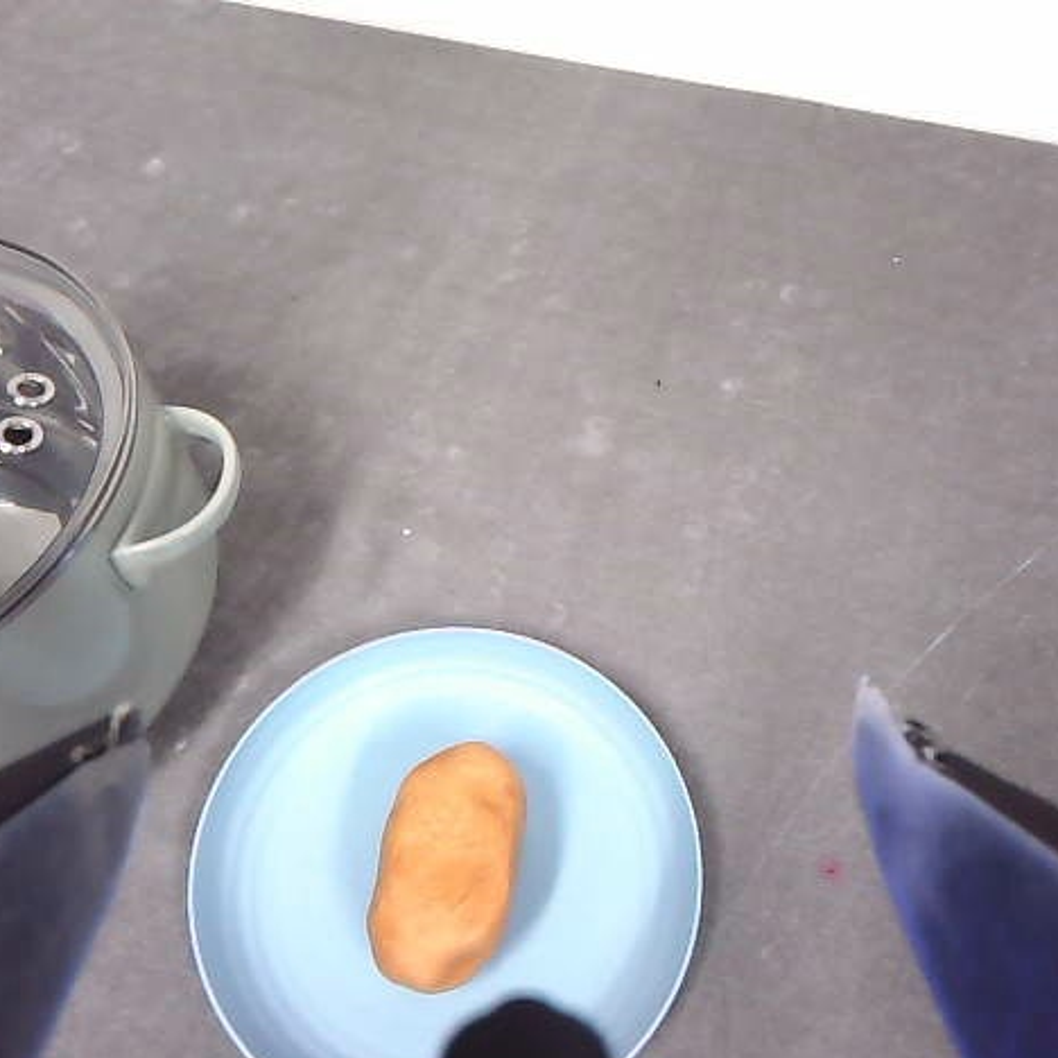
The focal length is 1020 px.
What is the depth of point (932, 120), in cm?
69.9
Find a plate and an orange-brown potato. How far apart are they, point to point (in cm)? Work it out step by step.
Plate: pixel (597, 943), depth ≈ 40.2 cm
Orange-brown potato: pixel (457, 819), depth ≈ 37.4 cm
Offset across the image ≈ 7.8 cm
Depth offset = 40.2 − 37.4 = 2.8 cm
Straight-line distance = √(offset across the image² + depth offset²) = √(7.8² + 2.8²) = 8.3 cm
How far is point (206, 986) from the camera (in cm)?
37.2
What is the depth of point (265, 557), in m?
0.507
